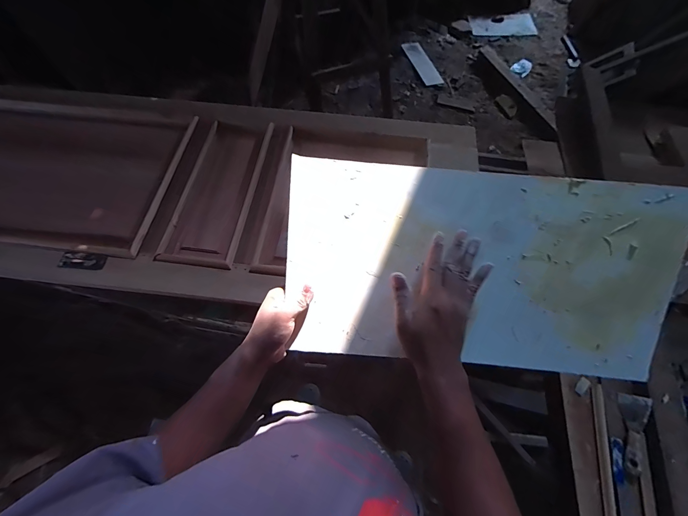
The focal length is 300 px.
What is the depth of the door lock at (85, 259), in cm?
85.3
